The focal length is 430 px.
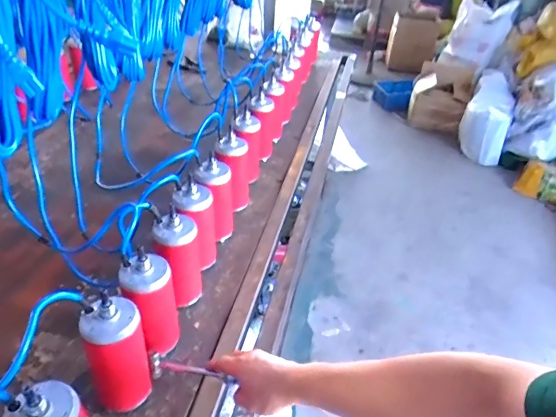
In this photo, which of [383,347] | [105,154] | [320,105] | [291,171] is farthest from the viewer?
[383,347]

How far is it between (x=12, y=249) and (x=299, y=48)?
1164 mm

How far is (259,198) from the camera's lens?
3.657 feet

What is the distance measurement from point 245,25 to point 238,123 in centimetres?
88.6

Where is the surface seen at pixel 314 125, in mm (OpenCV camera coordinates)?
(128, -295, 1509)

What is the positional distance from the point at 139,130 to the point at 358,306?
46.03 inches

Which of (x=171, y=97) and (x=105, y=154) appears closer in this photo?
(x=105, y=154)

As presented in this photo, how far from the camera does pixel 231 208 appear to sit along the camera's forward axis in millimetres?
990

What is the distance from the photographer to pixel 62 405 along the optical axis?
0.47 metres

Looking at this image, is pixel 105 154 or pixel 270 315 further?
pixel 105 154

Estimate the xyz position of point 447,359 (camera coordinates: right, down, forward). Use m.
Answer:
(0.171, 0.152, 0.428)

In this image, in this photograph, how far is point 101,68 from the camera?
0.77m

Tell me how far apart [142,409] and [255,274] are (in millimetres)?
342

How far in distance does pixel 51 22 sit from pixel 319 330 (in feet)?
4.81

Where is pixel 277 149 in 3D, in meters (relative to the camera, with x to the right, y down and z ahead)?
(-0.001, -0.175, 1.266)

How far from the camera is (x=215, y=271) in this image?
2.907 feet

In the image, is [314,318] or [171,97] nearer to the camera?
[171,97]

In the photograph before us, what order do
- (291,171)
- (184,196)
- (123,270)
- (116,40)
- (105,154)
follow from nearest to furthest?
(116,40)
(123,270)
(184,196)
(105,154)
(291,171)

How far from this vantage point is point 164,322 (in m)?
0.74

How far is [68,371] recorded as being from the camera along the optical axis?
70.5 cm

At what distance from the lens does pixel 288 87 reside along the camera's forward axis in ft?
4.85

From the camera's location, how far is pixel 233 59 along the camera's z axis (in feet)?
5.93

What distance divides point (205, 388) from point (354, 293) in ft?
4.35
